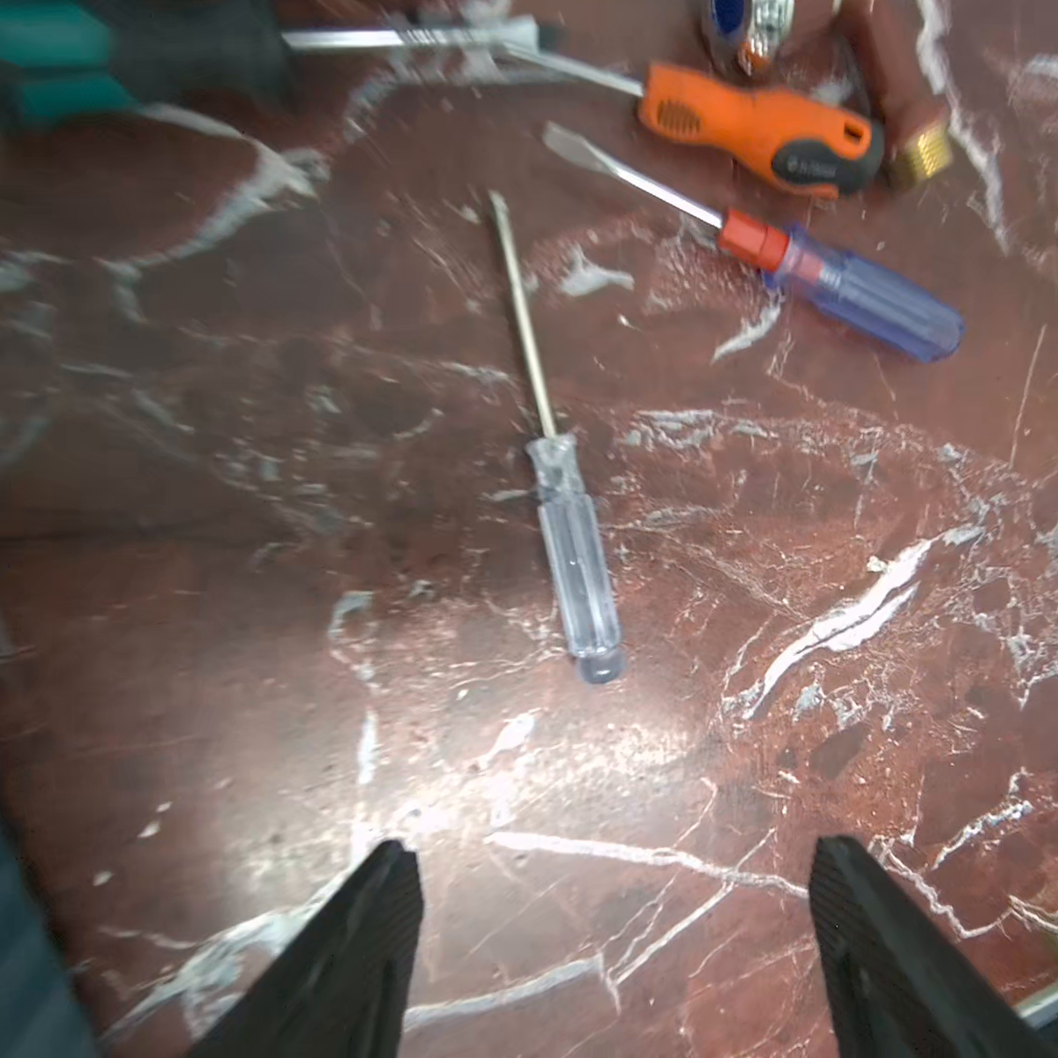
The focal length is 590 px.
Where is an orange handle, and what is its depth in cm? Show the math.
Pixel: (807, 145)
Edges: (645, 92), (878, 171)
Apparent span = √((878 - 645)² + (171 - 92)²) = 246 px
True span ≈ 8.2 cm
Depth = focal length · true span / apparent span = 590 · 8.2 / 246 = 19.7 cm
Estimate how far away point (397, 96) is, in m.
0.18
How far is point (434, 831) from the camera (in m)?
0.19
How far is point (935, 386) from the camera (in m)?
0.24
